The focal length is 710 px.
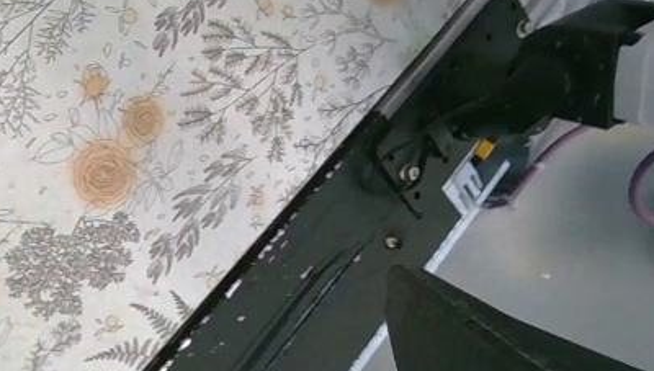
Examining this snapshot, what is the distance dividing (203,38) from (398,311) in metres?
0.338

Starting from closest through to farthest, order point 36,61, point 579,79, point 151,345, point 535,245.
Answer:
point 36,61
point 151,345
point 579,79
point 535,245

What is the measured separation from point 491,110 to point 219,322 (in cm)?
24.3

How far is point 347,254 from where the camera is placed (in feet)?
1.728

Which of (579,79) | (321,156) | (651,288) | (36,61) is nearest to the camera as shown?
(36,61)

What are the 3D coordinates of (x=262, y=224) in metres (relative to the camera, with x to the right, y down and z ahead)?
(-0.046, 0.027, 0.482)

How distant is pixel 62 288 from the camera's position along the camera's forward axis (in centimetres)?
39.7

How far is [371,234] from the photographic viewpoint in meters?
0.539

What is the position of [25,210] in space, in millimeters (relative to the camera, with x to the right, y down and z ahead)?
(-173, 14, 381)

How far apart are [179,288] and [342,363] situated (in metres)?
0.148

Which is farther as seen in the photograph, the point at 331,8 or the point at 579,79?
the point at 331,8

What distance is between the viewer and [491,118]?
532 millimetres

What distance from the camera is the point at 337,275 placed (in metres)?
0.522

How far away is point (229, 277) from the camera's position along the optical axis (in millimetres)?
472

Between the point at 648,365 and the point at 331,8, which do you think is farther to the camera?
the point at 648,365

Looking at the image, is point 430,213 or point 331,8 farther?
point 430,213

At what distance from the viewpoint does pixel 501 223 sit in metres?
0.628

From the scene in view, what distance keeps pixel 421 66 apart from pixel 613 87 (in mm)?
152

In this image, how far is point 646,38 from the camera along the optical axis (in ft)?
1.439

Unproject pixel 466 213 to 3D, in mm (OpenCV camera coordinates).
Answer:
(109, 22, 601)

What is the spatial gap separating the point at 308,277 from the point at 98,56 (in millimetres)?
214

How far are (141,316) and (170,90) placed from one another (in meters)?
0.143

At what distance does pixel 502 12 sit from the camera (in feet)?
1.987
